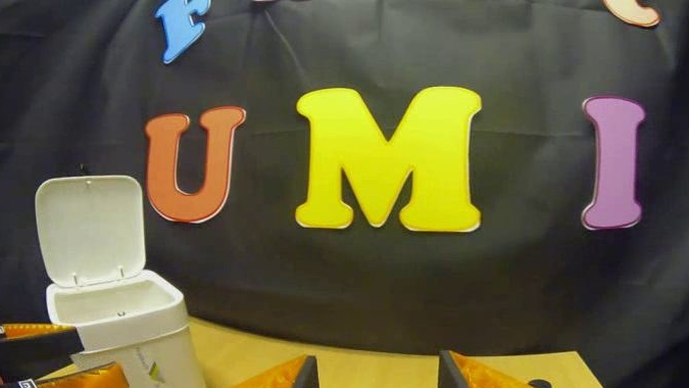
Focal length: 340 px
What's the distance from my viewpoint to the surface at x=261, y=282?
Looks like 68.7 cm.

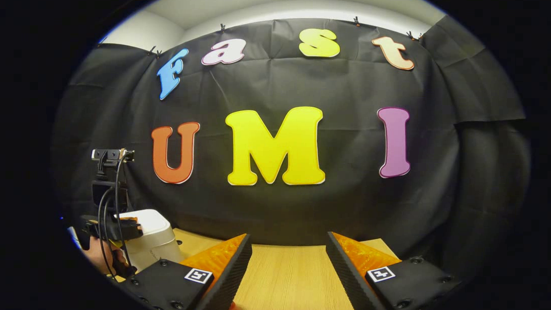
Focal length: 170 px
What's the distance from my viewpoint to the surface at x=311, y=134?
Looks like 54.4 cm.

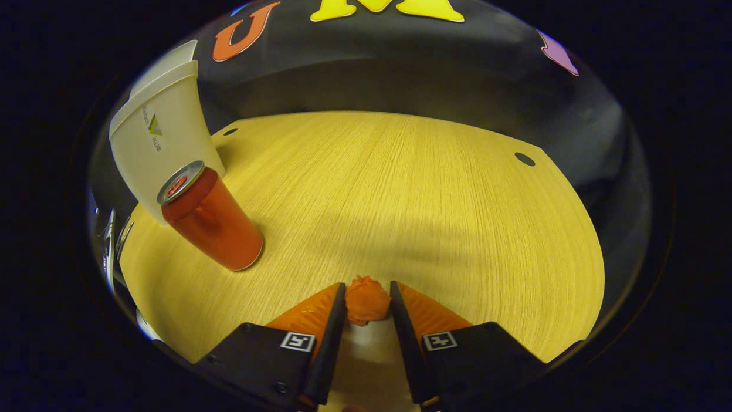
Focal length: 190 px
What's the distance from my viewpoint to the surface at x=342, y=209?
Looks like 20.7 cm.

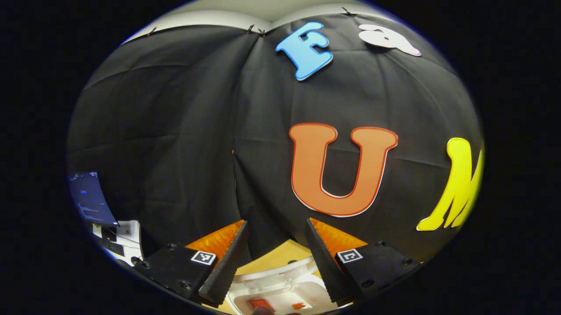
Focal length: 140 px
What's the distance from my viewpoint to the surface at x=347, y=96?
Looks like 30.5 cm.

